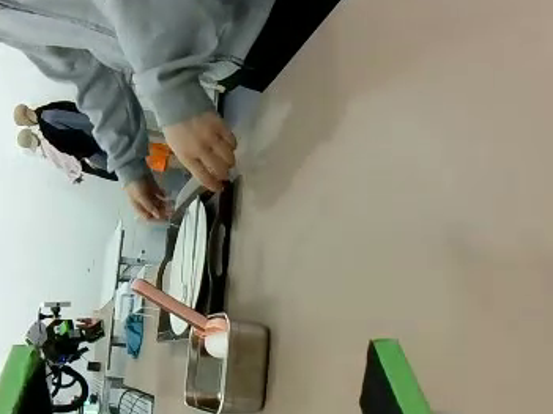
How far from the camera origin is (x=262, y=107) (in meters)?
0.86

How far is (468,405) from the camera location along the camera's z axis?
0.35 m

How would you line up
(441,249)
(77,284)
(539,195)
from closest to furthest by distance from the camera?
(539,195) → (441,249) → (77,284)

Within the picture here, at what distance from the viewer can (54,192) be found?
4893 mm

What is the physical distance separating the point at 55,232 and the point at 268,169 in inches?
180.63

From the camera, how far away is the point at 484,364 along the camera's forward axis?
1.136 feet

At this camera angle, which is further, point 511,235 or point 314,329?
point 314,329

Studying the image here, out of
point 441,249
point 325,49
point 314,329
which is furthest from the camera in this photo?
point 325,49

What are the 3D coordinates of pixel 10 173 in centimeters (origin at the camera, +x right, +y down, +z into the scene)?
(-235.4, -29.6, 469.0)

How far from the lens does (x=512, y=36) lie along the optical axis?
36.8cm

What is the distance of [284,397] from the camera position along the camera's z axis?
61.1cm

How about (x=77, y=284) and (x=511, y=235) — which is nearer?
(x=511, y=235)

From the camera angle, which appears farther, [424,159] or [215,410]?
[215,410]

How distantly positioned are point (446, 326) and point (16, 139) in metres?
4.91

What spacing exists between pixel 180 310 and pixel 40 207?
15.042 ft

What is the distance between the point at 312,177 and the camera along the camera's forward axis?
25.57 inches

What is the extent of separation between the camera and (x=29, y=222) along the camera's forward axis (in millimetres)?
4792

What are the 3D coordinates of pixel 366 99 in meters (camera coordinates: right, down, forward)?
(0.091, -0.107, 0.562)

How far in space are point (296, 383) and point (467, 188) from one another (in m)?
0.30

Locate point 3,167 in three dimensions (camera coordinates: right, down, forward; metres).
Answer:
(-2.405, -0.352, 4.661)

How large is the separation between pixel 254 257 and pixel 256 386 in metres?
0.20

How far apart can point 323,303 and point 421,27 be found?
282 mm

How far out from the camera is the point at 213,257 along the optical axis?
0.93 metres
